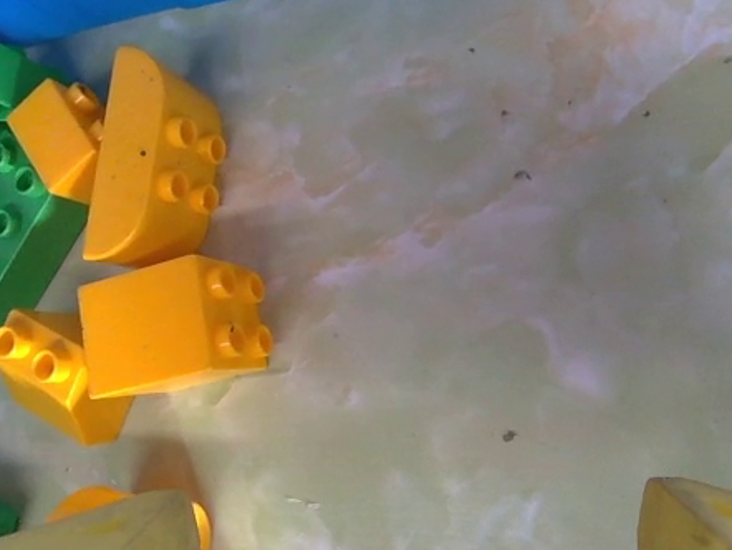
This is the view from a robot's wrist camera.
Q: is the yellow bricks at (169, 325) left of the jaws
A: Yes.
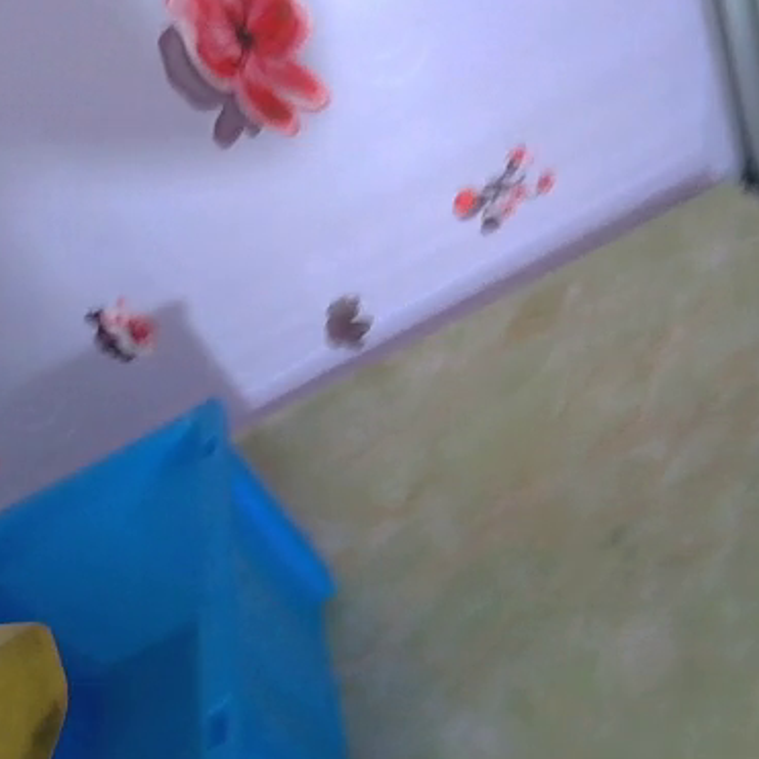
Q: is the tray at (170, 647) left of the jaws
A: Yes.
